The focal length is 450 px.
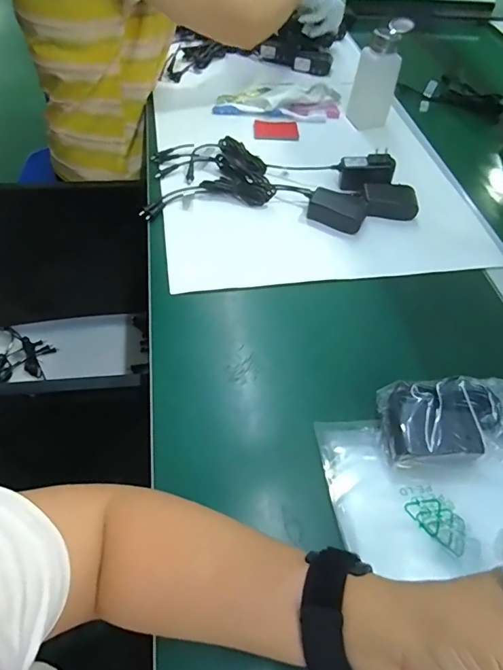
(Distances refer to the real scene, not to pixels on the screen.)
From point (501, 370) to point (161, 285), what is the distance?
0.378 metres

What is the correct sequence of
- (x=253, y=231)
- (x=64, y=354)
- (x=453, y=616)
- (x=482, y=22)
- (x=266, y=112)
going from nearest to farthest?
(x=453, y=616), (x=253, y=231), (x=266, y=112), (x=64, y=354), (x=482, y=22)

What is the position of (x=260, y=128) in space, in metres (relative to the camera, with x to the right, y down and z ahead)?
(0.015, -0.332, 0.715)

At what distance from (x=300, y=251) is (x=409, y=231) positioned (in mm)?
147

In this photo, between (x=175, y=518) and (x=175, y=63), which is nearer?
(x=175, y=518)

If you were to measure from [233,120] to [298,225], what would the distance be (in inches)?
10.90

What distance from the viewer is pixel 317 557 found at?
25.8cm

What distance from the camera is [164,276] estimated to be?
0.499 m

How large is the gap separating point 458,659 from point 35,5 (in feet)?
2.813

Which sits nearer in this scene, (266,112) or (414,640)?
(414,640)

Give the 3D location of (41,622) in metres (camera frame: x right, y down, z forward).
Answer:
(-0.101, 0.138, 0.214)

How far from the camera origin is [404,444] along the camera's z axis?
14.51 inches

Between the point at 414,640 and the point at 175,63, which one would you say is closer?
the point at 414,640

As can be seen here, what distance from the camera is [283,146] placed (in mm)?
705

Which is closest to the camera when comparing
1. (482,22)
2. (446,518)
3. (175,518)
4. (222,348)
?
(175,518)

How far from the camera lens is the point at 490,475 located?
376mm

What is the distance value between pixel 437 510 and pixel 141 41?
77.1 centimetres

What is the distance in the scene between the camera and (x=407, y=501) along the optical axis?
358 millimetres

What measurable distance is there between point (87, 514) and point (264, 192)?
44.8 cm

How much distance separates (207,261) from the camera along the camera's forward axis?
59.0cm

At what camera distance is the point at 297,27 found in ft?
2.903

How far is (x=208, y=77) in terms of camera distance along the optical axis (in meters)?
0.840

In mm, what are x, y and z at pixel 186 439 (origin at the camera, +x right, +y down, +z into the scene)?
(-68, 110, 469)
